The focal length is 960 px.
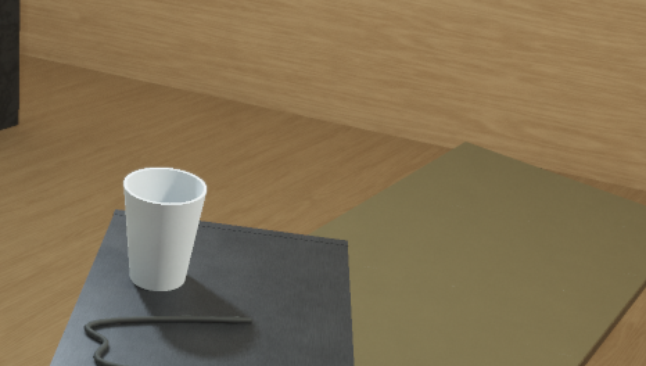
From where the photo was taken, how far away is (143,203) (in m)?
0.96

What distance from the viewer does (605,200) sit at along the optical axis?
6.755 feet

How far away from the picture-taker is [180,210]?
971 millimetres

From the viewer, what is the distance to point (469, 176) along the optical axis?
2.06 meters

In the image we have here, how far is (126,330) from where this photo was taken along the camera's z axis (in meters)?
0.95

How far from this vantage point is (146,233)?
982mm

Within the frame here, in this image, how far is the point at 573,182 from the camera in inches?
83.55

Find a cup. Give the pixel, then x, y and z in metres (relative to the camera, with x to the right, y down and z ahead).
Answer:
(161, 225), at (-0.166, 0.043, 0.974)

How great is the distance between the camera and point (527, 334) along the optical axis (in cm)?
153.0
